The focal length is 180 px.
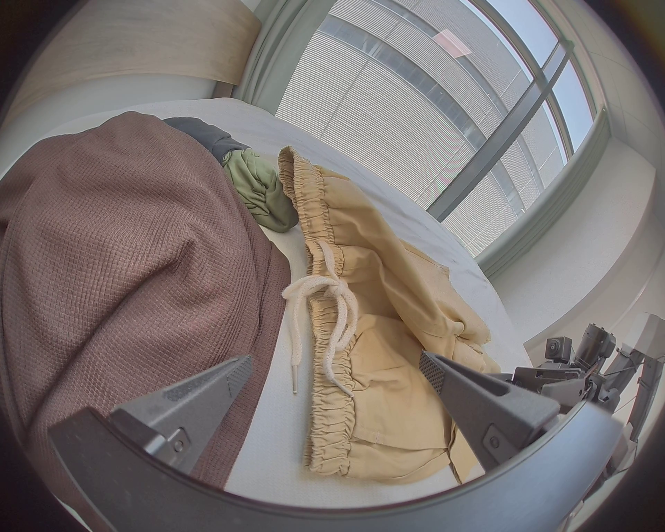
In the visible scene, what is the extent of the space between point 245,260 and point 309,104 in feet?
3.933

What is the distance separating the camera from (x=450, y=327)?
0.150 meters

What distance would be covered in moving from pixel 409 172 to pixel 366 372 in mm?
1394

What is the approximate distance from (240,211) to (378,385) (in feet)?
0.684

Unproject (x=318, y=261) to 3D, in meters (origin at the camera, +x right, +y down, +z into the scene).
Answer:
(-0.011, -0.004, 0.154)

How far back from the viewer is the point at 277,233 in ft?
0.686

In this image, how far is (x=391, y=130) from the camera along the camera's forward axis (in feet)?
3.150

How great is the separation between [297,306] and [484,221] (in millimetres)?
1872

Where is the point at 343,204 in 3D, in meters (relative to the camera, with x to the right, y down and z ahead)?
(0.010, -0.056, 0.156)

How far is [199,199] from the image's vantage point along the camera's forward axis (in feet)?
0.395

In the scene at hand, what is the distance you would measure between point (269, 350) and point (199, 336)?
2.04 inches

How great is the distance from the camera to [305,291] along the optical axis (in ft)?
0.479

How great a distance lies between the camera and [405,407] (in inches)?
5.09

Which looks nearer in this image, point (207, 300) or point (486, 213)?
point (207, 300)

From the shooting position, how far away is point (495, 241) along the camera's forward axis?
4.387ft

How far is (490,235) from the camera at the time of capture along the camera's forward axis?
1.386 metres

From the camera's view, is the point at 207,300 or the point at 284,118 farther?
the point at 284,118

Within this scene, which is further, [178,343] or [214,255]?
[214,255]

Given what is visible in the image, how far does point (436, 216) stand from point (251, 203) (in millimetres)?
1457

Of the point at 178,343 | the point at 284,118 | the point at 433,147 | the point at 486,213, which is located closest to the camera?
the point at 178,343

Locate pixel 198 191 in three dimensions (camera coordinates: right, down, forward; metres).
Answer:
(-0.109, -0.062, 0.120)

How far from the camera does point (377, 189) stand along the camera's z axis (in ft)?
2.135

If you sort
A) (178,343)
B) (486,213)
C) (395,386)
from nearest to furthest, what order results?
(178,343)
(395,386)
(486,213)
